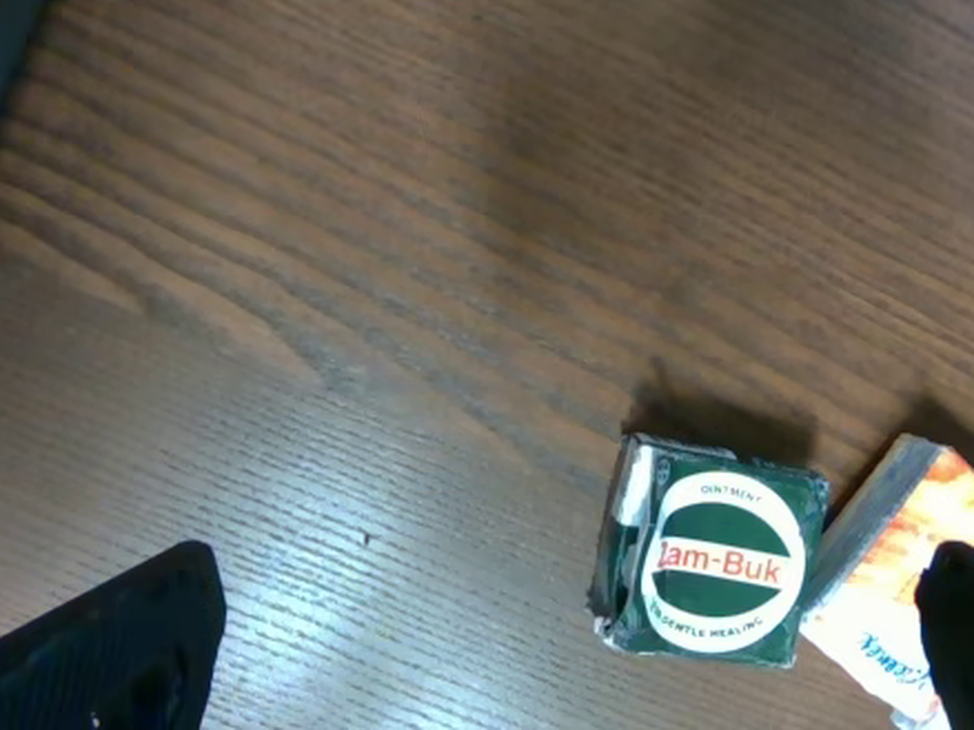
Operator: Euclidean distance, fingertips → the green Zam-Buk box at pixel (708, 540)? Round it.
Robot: 0.13m.
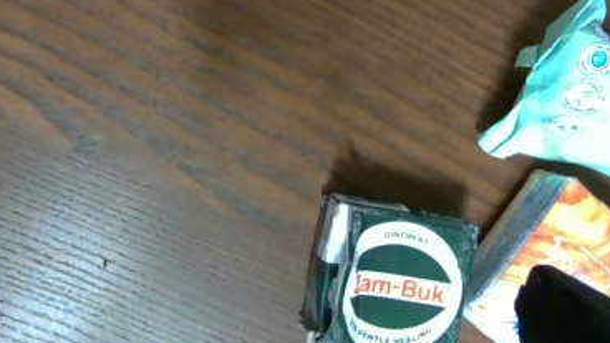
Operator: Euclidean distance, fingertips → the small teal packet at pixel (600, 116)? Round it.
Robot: 0.18m.
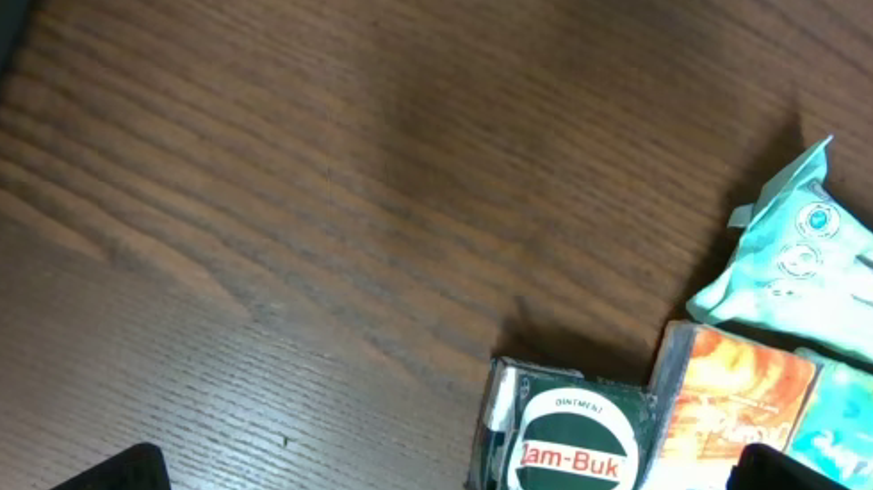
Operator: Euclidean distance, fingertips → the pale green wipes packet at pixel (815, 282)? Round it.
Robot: 0.18m.
